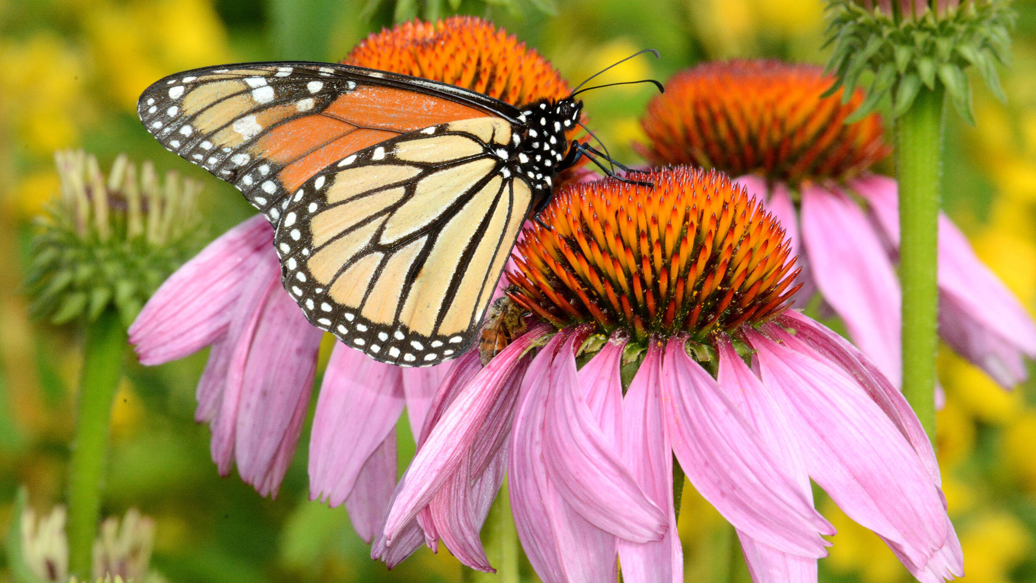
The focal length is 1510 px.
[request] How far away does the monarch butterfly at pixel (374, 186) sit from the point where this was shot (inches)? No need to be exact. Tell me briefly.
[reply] Approximately 7 inches.
